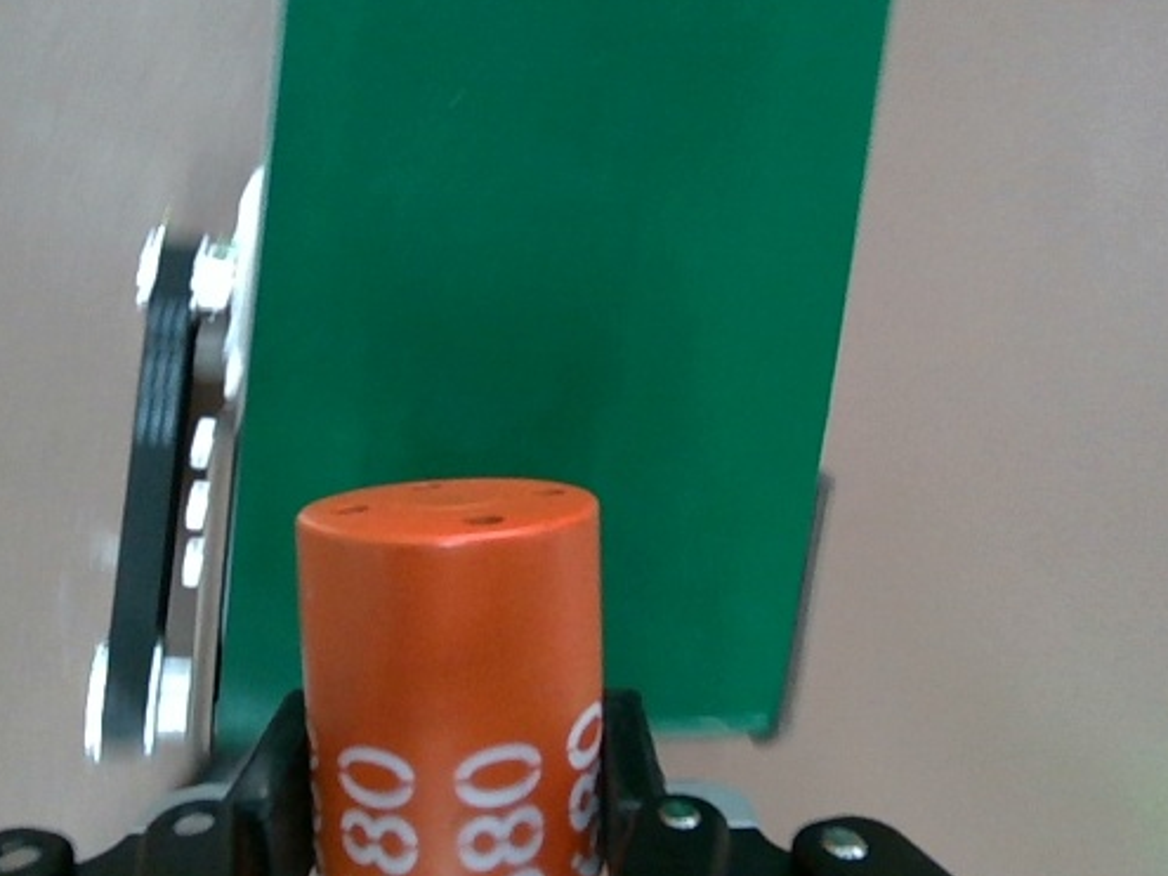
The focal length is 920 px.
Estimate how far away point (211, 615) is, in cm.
21.6
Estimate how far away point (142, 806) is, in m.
0.281
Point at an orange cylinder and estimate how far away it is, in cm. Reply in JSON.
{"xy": [449, 593], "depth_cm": 12.0}
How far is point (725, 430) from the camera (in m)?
0.235
